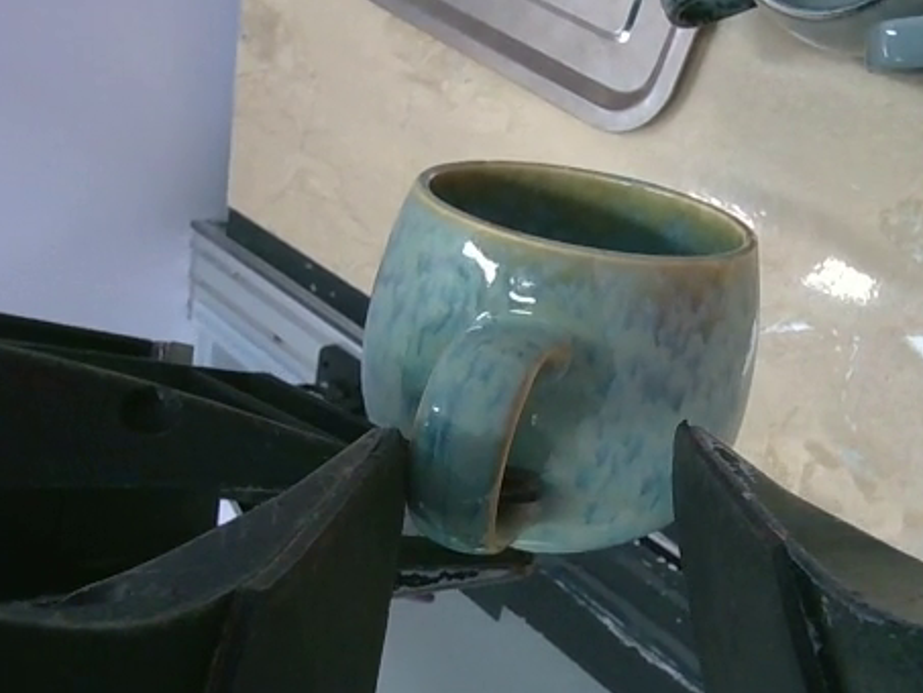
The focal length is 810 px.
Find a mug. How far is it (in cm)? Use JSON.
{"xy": [581, 302], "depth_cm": 16.4}
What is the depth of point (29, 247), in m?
0.60
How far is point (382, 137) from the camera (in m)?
0.54
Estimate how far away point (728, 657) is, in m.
0.10
